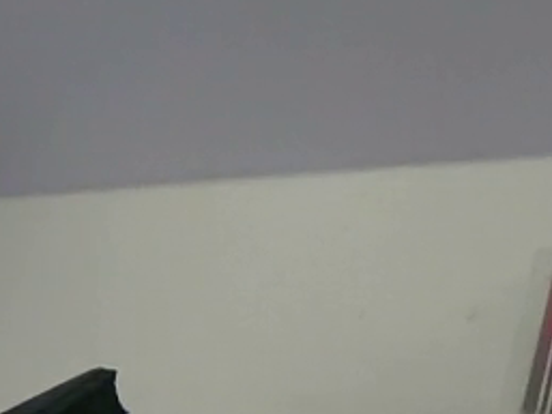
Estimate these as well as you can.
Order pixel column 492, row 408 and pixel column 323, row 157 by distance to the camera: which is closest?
pixel column 492, row 408
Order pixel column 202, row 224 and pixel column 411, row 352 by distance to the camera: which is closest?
pixel column 411, row 352
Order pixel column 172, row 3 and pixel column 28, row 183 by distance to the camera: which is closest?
pixel column 172, row 3
